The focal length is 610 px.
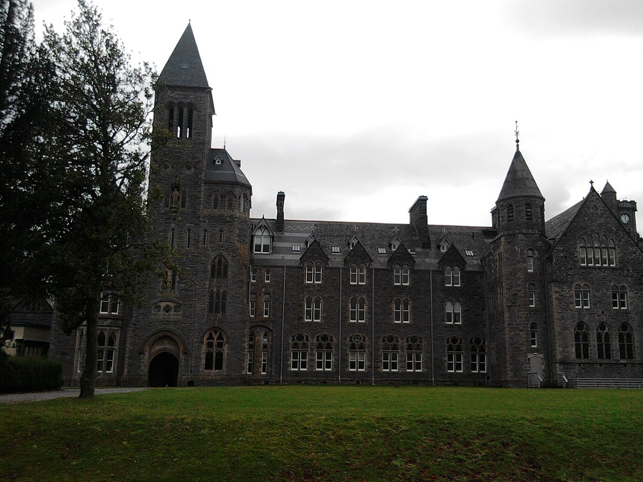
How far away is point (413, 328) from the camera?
2287 inches

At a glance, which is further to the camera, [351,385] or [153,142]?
[351,385]

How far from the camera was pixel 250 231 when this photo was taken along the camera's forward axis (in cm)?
5945

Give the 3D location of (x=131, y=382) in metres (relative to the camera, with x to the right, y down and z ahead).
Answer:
(-15.42, 11.53, 49.91)

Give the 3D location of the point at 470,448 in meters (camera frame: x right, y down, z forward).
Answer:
(4.66, 6.50, 19.21)

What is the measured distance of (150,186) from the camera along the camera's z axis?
5277 cm

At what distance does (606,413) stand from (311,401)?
12066mm

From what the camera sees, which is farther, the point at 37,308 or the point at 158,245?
the point at 37,308

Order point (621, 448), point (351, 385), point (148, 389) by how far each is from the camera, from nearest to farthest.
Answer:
point (621, 448), point (148, 389), point (351, 385)

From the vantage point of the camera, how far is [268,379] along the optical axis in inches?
2167

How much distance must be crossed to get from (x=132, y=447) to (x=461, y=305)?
44.8m

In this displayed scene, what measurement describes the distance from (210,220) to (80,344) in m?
14.9

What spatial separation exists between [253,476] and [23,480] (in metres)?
6.18

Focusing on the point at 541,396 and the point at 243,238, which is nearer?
the point at 541,396

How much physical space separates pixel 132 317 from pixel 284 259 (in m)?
15.0

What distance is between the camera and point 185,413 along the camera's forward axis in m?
21.9

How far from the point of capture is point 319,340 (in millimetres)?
57098

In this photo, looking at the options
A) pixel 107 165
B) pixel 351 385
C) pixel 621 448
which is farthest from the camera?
pixel 351 385

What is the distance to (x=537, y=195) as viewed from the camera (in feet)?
180

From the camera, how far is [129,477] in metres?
16.6

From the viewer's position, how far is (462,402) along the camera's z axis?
91.3 ft

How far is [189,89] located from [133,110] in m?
27.1

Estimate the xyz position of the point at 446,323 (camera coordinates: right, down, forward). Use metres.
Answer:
(11.94, 7.84, 58.58)
